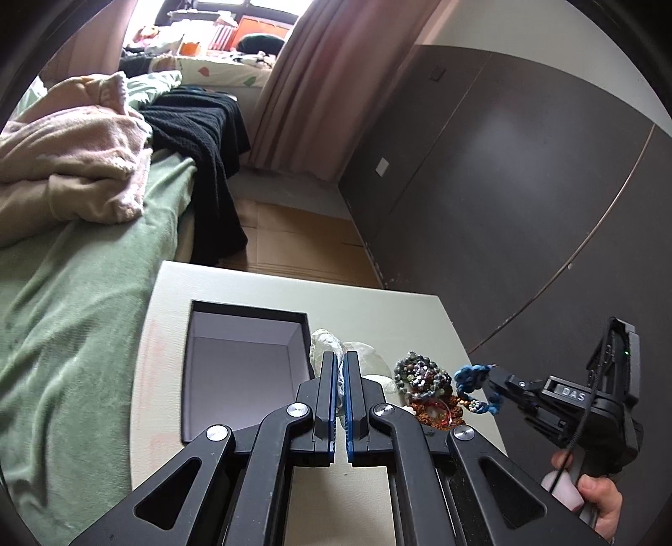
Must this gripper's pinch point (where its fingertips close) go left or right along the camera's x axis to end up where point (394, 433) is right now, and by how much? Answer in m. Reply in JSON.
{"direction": "right", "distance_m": 0.018}

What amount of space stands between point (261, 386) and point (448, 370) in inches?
10.24

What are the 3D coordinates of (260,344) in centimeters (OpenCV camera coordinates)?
(-7.9, 5.3, 25.0)

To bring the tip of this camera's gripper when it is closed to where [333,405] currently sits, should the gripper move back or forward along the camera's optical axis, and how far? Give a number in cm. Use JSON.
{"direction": "back", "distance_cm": 4.3}

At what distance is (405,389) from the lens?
0.278 m

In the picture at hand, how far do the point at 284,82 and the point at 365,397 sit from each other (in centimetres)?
150.8

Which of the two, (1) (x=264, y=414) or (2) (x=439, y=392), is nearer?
(1) (x=264, y=414)

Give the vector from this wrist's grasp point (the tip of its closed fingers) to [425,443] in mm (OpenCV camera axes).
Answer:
(26, 9, -68)

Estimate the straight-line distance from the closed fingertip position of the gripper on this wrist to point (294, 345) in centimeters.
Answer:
12.1

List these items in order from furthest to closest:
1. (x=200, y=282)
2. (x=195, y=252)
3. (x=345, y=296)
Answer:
(x=195, y=252), (x=345, y=296), (x=200, y=282)

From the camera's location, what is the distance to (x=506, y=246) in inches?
25.11

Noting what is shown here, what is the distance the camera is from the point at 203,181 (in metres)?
0.540

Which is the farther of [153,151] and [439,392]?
[153,151]

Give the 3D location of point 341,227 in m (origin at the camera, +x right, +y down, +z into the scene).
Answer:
(0.021, -0.354, 1.383)

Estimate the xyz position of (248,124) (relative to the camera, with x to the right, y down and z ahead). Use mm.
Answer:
(-501, -940, 1164)

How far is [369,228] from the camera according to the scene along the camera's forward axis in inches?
52.24

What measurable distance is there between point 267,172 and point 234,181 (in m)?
0.252

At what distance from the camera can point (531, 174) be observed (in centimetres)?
54.6

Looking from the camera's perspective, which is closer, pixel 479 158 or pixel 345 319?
pixel 345 319

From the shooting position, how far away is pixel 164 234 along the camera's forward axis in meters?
0.316

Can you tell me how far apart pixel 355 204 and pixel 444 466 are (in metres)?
1.541

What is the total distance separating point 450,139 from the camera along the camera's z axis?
839 mm

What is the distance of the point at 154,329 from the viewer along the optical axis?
0.682ft

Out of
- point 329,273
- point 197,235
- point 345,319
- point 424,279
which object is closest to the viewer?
point 345,319

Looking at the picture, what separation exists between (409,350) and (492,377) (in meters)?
0.132

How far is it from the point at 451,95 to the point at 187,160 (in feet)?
3.500

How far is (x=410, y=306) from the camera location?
400mm
